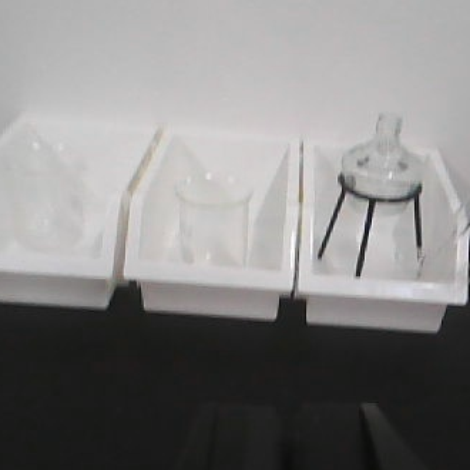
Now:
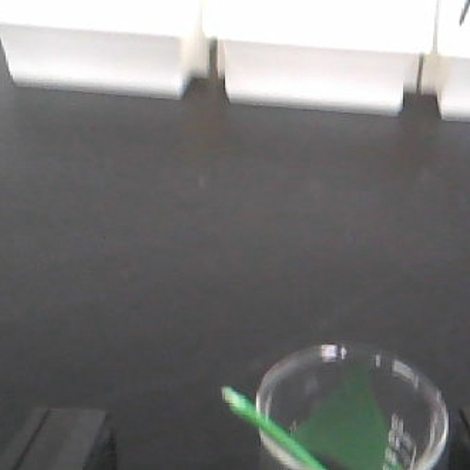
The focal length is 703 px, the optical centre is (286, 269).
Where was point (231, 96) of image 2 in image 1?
[147, 309]
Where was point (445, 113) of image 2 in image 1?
[309, 322]
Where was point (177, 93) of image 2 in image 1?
[104, 307]
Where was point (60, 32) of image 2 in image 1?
[11, 272]
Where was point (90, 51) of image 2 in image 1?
[35, 284]
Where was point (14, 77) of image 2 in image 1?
out of view
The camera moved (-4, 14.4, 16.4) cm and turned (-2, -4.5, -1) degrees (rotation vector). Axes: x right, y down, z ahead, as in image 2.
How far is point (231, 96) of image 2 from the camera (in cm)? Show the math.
In image 1: (147, 309)
Lens distortion: small
Corrected for the turn = (147, 309) rotated by (2, 4.5, 1) degrees = (203, 282)
Disparity in y = 282 - 96 = 186 px
Pixels from centre = 282 - 269 = 13 px
Depth = (focal length · move down - pixels from centre · move ahead) / disparity = (703 · 14.4 - 13 · 16.4) / 186 = (10123.2 - 213.2) / 186 = 9910 / 186 = 53.3 cm
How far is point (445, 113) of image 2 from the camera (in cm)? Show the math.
In image 1: (309, 322)
Lens distortion: small
Corrected for the turn = (309, 322) rotated by (2, 4.5, 1) degrees = (364, 298)
Disparity in y = 298 - 113 = 185 px
Pixels from centre = 298 - 269 = 29 px
Depth = (focal length · move down - pixels from centre · move ahead) / disparity = (703 · 14.4 - 29 · 16.4) / 185 = (10123.2 - 475.6) / 185 = 9647.6 / 185 = 52.1 cm
